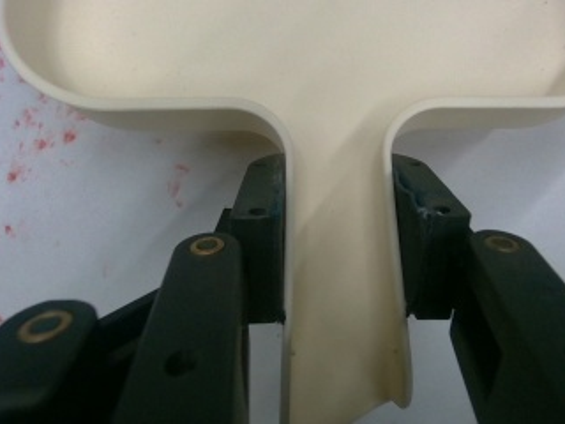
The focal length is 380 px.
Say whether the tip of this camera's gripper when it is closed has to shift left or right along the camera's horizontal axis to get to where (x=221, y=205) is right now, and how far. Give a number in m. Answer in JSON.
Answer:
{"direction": "left", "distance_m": 0.035}

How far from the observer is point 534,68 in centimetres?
11.2

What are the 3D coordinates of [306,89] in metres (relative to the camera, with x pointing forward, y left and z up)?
(0.117, -0.008, 0.038)

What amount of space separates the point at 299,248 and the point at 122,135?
8.1 centimetres

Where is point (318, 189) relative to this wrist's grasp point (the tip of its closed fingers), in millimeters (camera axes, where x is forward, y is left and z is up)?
(0, 4, 2)

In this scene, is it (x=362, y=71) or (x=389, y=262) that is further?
(x=362, y=71)

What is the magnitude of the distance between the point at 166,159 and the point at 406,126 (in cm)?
8.6

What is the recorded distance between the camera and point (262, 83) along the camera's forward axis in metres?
0.120

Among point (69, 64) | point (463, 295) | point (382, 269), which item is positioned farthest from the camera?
point (69, 64)

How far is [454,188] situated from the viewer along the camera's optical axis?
0.133 m

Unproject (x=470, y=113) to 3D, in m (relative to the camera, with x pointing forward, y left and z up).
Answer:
(0.094, -0.048, 0.025)

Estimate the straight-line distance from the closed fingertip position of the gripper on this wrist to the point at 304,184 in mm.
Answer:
8

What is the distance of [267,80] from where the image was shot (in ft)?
0.393

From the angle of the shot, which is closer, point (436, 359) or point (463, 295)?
point (463, 295)

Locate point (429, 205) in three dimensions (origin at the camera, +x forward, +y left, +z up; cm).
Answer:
(7.7, -3.0, 0.1)

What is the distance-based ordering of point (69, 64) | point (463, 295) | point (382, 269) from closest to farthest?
point (463, 295)
point (382, 269)
point (69, 64)

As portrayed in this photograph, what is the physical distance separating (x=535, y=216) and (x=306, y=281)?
0.300 ft

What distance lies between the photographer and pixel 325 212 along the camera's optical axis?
106mm

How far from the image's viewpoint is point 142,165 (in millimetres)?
141

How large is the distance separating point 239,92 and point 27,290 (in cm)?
10.5

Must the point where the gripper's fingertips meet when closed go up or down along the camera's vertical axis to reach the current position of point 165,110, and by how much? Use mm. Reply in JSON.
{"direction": "up", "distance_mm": 20}

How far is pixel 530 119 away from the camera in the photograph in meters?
0.099

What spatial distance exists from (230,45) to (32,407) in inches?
4.34

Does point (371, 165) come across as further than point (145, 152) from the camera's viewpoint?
No

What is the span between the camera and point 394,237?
0.092 meters

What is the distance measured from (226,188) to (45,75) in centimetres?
6.1

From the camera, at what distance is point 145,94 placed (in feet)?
0.407
